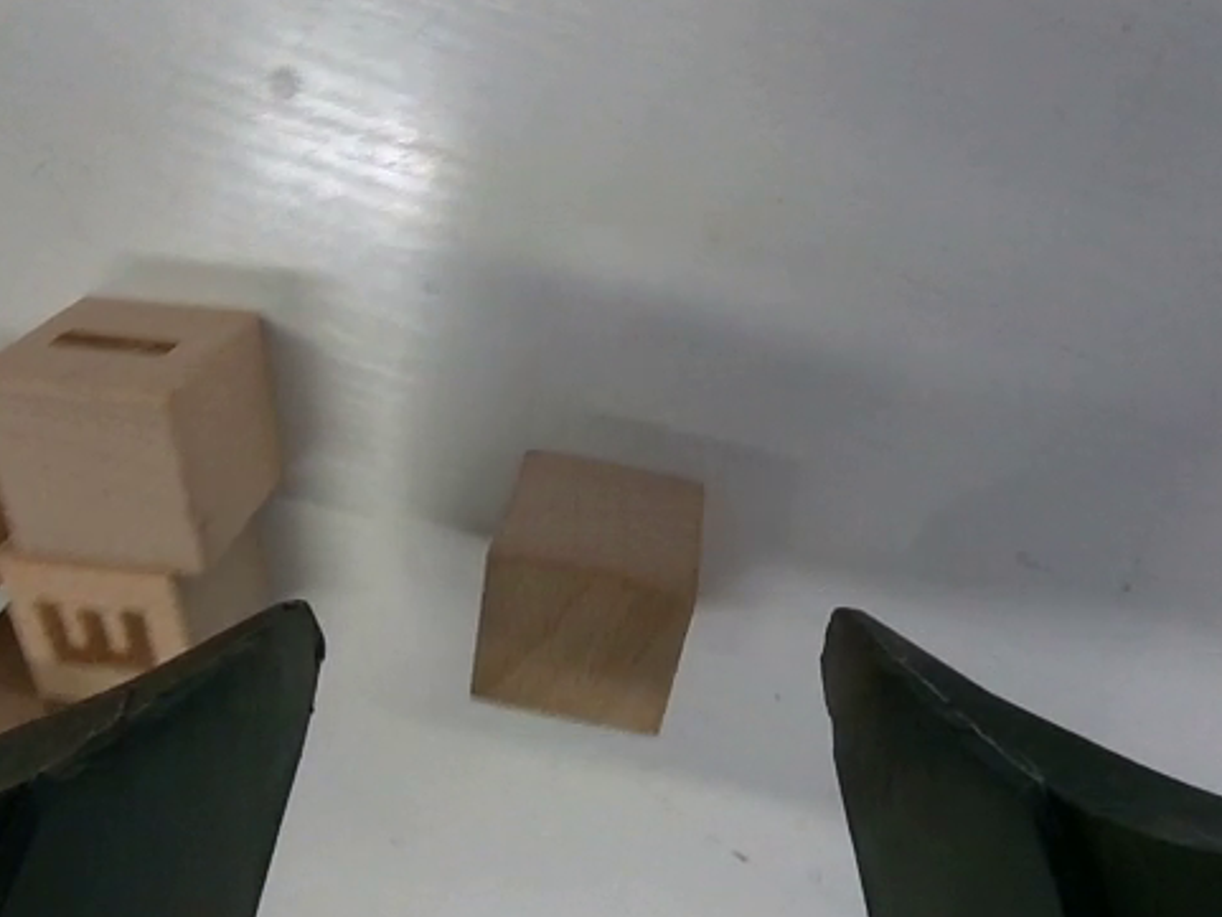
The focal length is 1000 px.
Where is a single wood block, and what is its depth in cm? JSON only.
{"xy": [588, 588], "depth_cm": 13.9}
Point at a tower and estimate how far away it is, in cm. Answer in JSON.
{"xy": [120, 430], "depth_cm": 13.4}
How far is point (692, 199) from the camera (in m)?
0.137
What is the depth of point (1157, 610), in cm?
16.4
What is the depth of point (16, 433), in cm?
13.6
